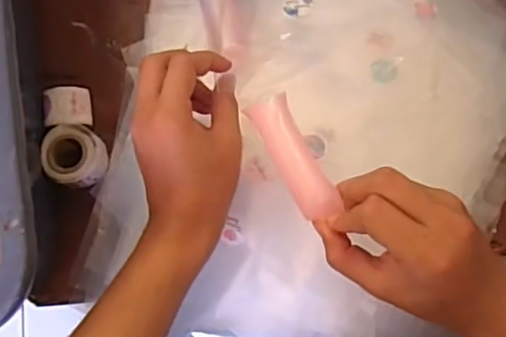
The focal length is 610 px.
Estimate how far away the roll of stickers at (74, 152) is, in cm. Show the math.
Endpoints: (40, 155), (108, 155)
True size: about 5.4 cm
Apparent size = 108 - 40 = 68 px
Distance = focal length * true size / apparent size = 610 * 5.4 / 68 = 48.4 cm
